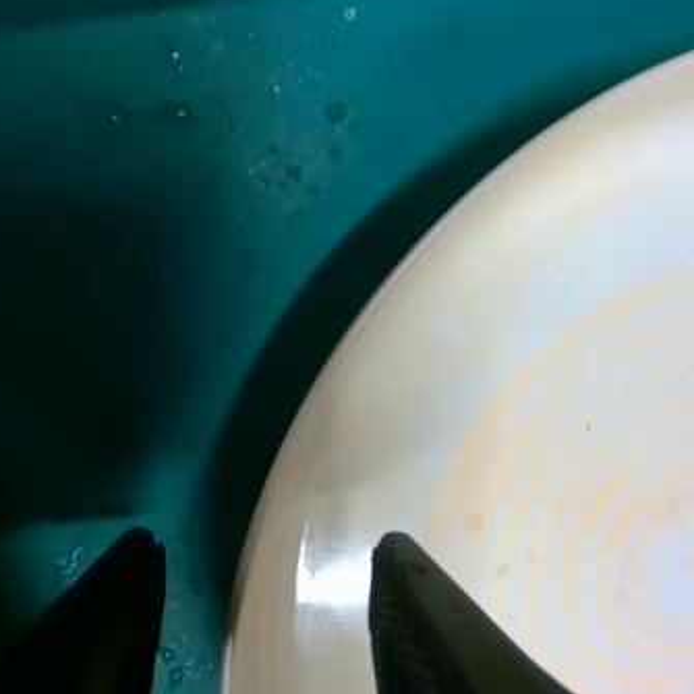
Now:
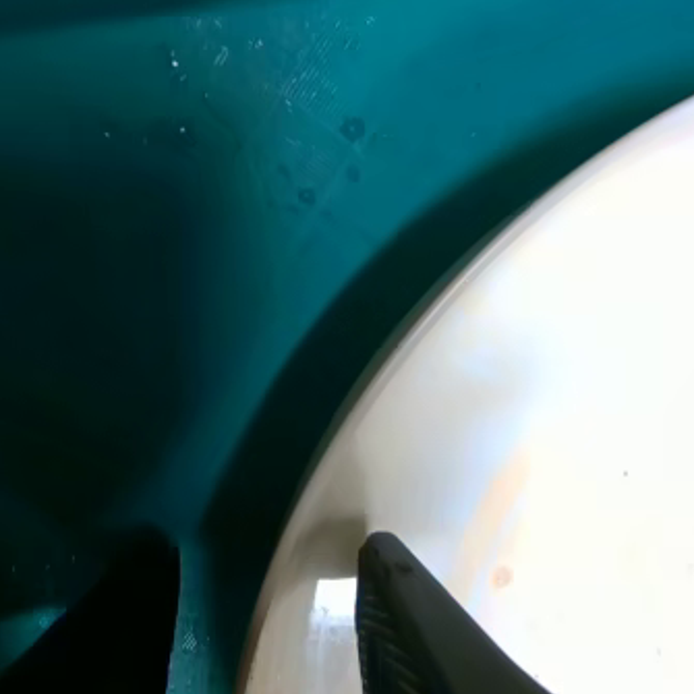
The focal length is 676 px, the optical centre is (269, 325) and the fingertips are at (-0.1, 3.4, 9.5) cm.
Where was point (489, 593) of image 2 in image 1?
[463, 539]
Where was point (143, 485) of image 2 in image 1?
[136, 462]
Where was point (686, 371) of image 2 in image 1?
[641, 333]
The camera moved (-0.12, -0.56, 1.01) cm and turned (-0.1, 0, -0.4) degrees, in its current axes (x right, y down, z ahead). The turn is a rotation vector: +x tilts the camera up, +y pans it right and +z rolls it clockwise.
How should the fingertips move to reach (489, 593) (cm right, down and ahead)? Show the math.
Match in image 1: (463, 539)
Lens distortion: small
Corrected for the turn = (463, 539) rotated by (0.1, 0, 0.4) degrees = (461, 539)
Parallax in y = 539 - 593 = -54 px
Pixels from centre = 539 - 325 = 214 px
Depth = (focal length · move down - pixels from centre · move ahead) / parallax = (676 · (-0.56) - 214 · 1.01) / (-54) = (-378.56 - 216.14) / (-54) = -594.7 / (-54) = 11.0 cm
Right of the camera = (x - centre x) · depth / focal length = (489 - 269) · 11.0 / 676 = 3.6 cm
Down from the camera = (y - centre y) · depth / focal length = (593 - 325) · 11.0 / 676 = 4.4 cm
Offset = (right, down, depth) - fingertips = (3.6, 4.4, 11.0) - (-0.1, 3.4, 9.5) = (3.7, 1.0, 1.5) cm
Is that point where the fingertips would close? maybe
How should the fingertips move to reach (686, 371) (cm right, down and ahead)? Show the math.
Match in image 1: (641, 333)
Lens distortion: small
Corrected for the turn = (641, 333) rotated by (0.1, 0, 0.4) degrees = (641, 334)
Parallax in x = 641 - 686 = -45 px
Pixels from centre = 641 - 269 = 372 px
Depth = (focal length · move right - pixels from centre · move ahead) / parallax = (676 · (-0.12) - 372 · 1.01) / (-45) = (-81.12 - 375.72) / (-45) = -456.84 / (-45) = 10.2 cm
Right of the camera = (x - centre x) · depth / focal length = (686 - 269) · 10.2 / 676 = 6.3 cm
Down from the camera = (y - centre y) · depth / focal length = (371 - 325) · 10.2 / 676 = 0.7 cm
Offset = (right, down, depth) - fingertips = (6.3, 0.7, 10.2) - (-0.1, 3.4, 9.5) = (6.4, -2.7, 0.7) cm
Is that point where the fingertips would close? no
